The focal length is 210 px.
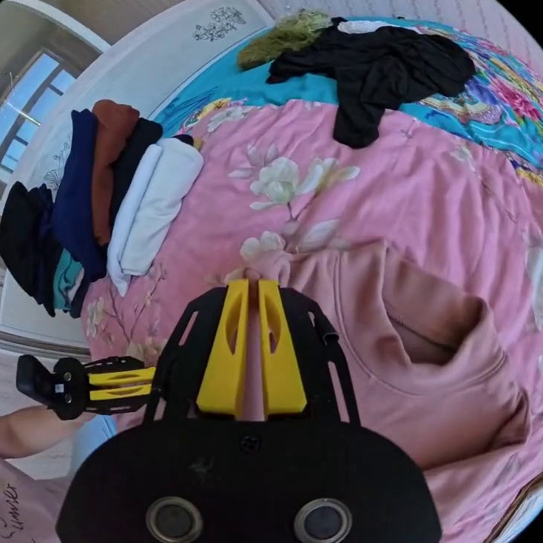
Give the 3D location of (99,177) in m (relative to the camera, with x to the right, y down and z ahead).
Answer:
(-0.276, -0.159, 0.244)

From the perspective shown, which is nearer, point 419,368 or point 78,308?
point 419,368

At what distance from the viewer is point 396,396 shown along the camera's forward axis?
6.25 inches

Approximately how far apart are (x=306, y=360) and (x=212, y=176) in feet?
1.28

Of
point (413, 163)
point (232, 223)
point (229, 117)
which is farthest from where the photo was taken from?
point (229, 117)

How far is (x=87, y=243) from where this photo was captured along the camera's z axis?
28.0 cm

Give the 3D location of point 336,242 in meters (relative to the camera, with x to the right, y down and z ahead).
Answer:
(0.076, -0.034, 0.237)

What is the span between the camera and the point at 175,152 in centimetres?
32.4

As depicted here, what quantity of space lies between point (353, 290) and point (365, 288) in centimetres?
1.2

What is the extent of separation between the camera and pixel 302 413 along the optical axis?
0.06 meters

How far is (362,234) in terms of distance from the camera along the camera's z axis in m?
0.22

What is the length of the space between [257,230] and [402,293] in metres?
0.20

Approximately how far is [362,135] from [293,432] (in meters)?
0.35

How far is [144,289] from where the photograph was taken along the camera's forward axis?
1.154 feet

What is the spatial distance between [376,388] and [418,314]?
8.1 cm

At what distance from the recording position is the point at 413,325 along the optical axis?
0.17 m

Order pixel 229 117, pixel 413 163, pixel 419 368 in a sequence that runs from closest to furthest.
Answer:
pixel 419 368
pixel 413 163
pixel 229 117

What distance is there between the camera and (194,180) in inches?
15.02

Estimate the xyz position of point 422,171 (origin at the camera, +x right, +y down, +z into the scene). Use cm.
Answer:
(19.0, -12.4, 20.5)

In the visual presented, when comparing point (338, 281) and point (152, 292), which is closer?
point (338, 281)

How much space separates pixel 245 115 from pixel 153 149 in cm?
24.3

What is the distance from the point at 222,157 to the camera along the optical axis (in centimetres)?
37.5

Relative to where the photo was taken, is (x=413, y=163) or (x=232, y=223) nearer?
(x=413, y=163)
